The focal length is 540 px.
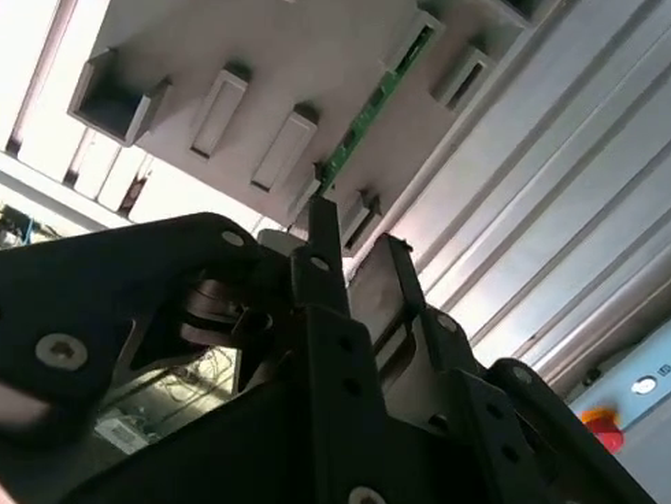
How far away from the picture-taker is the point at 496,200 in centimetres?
37.7

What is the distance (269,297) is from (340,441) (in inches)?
1.72

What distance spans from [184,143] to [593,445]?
0.943ft

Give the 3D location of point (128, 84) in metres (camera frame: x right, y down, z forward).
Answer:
(-0.125, -0.101, 0.325)

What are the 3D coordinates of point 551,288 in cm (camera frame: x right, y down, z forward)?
(16.2, 2.8, 41.1)

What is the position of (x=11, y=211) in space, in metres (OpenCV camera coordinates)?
(-0.765, -0.096, 1.253)

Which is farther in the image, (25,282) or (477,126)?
(477,126)

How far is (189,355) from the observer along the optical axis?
10.5 centimetres

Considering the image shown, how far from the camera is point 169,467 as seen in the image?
0.214ft

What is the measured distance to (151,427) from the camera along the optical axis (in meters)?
1.597

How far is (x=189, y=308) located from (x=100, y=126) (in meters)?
0.231

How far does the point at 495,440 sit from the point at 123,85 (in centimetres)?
31.2

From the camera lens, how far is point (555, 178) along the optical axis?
1.212 ft

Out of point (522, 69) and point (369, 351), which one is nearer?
point (369, 351)

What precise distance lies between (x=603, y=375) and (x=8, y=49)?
46.4 centimetres

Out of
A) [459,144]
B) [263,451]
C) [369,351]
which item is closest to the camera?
[263,451]

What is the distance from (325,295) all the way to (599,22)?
0.981 feet

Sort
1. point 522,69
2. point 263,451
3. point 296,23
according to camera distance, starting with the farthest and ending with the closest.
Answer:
point 522,69 > point 296,23 > point 263,451

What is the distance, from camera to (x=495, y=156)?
0.361 m

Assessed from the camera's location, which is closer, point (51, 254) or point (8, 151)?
point (51, 254)

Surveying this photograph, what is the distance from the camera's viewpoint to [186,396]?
1.538 m

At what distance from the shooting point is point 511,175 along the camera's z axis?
1.207 ft

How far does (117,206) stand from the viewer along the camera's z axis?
37.2cm
